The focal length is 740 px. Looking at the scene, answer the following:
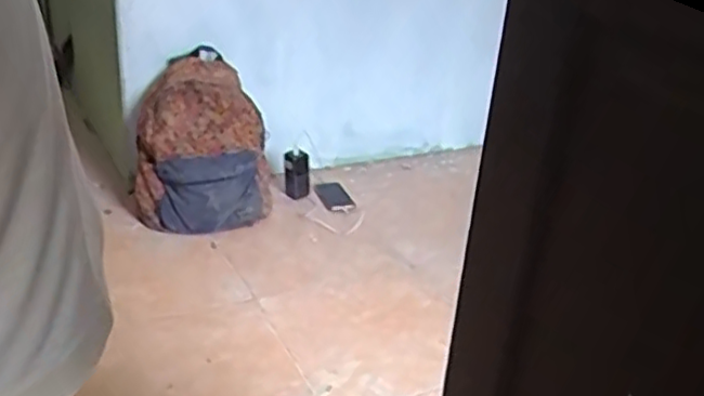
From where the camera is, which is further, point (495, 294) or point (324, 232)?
point (324, 232)

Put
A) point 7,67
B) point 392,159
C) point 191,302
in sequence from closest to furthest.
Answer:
point 7,67 → point 191,302 → point 392,159

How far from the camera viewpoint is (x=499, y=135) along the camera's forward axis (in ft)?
2.437

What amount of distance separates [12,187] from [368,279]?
4.828ft

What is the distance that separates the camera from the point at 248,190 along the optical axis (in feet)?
5.815

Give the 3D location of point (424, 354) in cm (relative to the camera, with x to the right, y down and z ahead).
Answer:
(14.4, 31.2, 146.7)

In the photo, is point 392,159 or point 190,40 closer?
point 190,40

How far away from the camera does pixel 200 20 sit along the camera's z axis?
5.833ft

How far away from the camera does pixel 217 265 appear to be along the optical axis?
5.436 feet

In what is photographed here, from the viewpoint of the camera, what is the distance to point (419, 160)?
2166mm

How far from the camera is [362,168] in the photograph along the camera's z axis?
210.4 cm

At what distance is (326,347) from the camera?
1397 millimetres

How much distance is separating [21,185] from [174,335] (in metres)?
1.209

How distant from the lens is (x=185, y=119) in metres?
1.727

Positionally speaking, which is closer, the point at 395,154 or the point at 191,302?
the point at 191,302

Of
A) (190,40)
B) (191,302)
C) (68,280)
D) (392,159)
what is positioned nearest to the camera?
(68,280)

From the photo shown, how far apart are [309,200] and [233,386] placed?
0.726 metres

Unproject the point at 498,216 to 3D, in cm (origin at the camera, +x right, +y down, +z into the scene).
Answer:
(14.8, 1.9, 74.1)

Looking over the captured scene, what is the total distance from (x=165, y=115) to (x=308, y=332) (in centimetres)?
63.9

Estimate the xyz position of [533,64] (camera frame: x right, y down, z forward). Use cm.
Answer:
(15.7, -11.6, 63.8)

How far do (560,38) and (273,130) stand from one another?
4.350ft

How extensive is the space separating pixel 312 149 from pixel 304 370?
765mm

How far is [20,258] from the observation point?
286 mm
